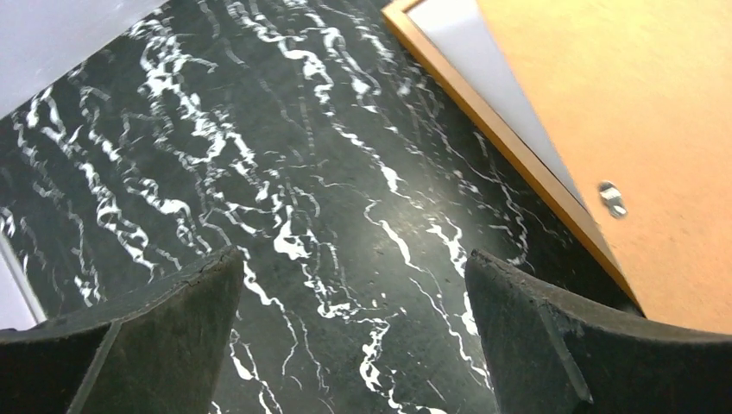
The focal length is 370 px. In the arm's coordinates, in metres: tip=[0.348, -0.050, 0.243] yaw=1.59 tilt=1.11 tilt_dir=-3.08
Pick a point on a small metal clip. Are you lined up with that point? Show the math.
Small metal clip: pixel (608, 190)
Going straight down, the gripper lands at: (378, 280)
Offset right in the picture ≈ 0.139 m
Offset up in the picture ≈ 0.042 m
Picture right, in the arm's axes = (cos(yaw), sin(yaw)) = (cos(1.59), sin(1.59)) = (-0.019, 1.000)
Picture up, in the arm's axes = (-sin(yaw), cos(yaw)) = (-1.000, -0.019)
Move = offset right × picture right + offset up × picture up = 0.139 × (-0.019, 1.000) + 0.042 × (-1.000, -0.019) = (-0.045, 0.138) m
Target = tip + move = (0.348, -0.050) + (-0.045, 0.138) = (0.303, 0.088) m
Distance to move = √((-0.045)² + 0.138²) = 0.145 m
Lined up (within 0.02 m)? 0.145 ≥ 0.02, so no
